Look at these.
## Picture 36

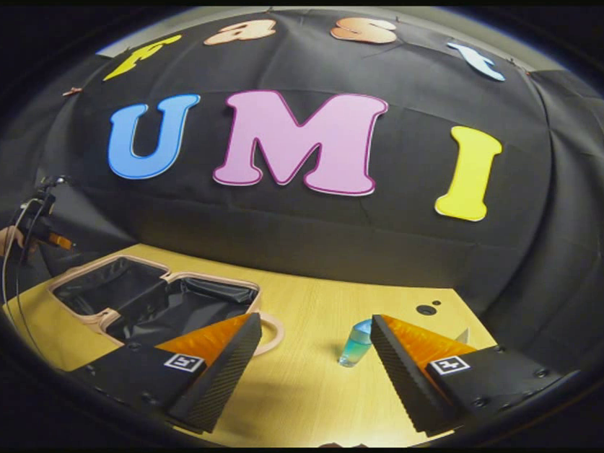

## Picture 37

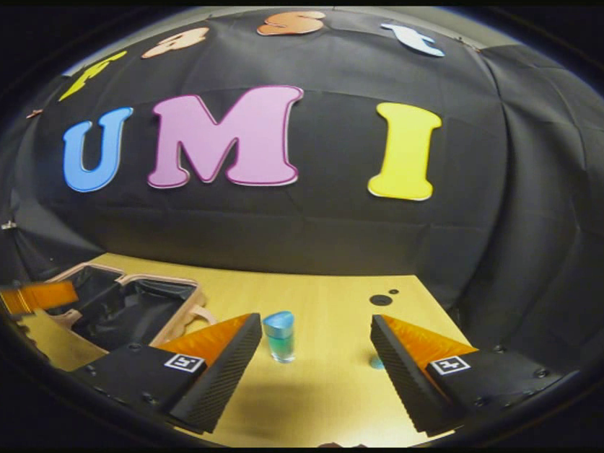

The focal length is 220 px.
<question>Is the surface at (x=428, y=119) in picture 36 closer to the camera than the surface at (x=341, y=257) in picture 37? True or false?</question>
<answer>True</answer>
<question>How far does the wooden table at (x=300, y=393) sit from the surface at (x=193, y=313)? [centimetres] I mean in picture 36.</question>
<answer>29.3</answer>
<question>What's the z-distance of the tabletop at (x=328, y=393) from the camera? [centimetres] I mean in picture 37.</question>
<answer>20.5</answer>
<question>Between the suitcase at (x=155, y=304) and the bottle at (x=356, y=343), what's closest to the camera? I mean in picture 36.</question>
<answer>bottle</answer>
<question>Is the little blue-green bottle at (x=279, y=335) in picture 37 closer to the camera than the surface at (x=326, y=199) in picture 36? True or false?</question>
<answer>True</answer>
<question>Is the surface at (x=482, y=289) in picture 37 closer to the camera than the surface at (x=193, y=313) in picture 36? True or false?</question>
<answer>False</answer>
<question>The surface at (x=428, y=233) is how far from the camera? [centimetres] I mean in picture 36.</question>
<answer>48.4</answer>
